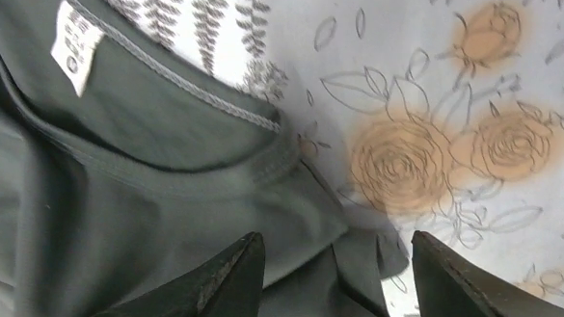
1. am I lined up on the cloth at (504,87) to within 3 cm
Nope
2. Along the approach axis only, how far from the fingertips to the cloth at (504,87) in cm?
3.5
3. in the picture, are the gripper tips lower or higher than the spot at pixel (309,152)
Lower
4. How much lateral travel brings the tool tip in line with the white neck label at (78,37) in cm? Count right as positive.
-10.6
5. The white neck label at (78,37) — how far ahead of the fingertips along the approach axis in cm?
7.4
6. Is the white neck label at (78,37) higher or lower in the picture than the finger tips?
Higher
